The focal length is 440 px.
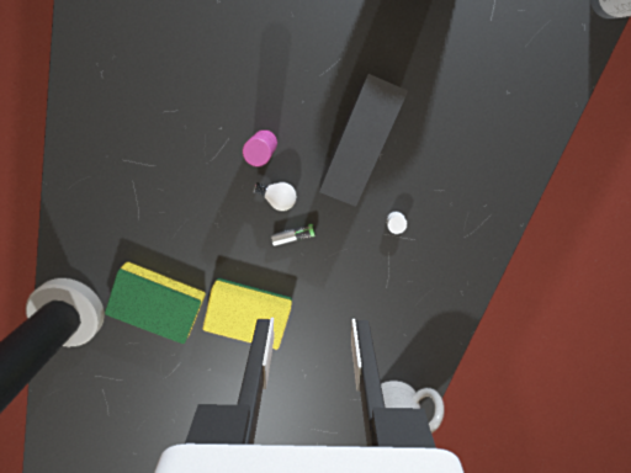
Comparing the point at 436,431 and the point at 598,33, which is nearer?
the point at 598,33

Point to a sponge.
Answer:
(243, 311)

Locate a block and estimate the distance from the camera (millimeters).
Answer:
(361, 138), 436 millimeters

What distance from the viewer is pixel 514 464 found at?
1821 millimetres

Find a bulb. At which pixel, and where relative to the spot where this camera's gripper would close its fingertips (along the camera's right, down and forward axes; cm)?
(277, 195), offset (-4.0, -8.6, 28.5)

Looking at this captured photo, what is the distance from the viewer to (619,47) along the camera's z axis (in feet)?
4.128

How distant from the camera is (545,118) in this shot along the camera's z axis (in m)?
0.474

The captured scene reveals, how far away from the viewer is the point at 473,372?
1665 mm

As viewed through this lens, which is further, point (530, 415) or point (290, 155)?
point (530, 415)

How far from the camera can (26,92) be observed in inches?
53.06

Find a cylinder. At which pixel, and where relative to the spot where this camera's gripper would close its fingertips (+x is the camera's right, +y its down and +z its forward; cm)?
(260, 148), offset (-5.2, -12.8, 23.6)

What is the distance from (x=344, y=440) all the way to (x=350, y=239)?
1.022 feet

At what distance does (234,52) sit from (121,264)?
0.289 m

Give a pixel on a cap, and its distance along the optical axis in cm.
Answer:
[396,222], 50.3 cm

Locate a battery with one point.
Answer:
[293,234]

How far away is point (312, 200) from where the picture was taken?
0.514 metres

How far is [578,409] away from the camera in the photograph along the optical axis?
171.2 cm

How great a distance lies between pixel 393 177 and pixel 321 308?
18.9cm

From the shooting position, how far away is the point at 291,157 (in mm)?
497

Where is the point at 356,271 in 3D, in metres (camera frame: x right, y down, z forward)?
(0.051, 0.043, 0.544)

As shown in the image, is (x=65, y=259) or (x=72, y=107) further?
(x=65, y=259)

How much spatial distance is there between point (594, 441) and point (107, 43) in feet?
6.965

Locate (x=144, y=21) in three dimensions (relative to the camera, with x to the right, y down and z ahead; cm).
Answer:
(-17.4, -21.9, 45.1)
